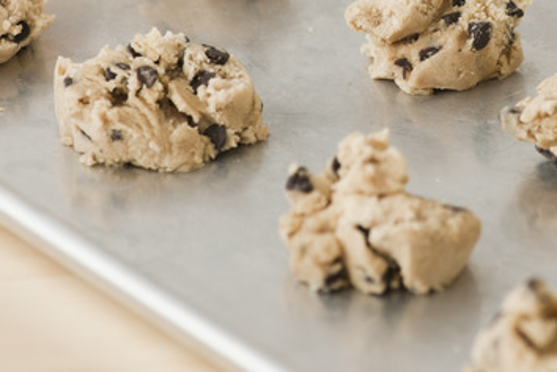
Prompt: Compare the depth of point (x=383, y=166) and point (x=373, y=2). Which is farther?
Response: point (x=373, y=2)

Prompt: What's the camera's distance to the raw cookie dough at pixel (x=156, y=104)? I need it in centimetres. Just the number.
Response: 57.5

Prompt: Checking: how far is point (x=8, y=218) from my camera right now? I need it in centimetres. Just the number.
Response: 55.1

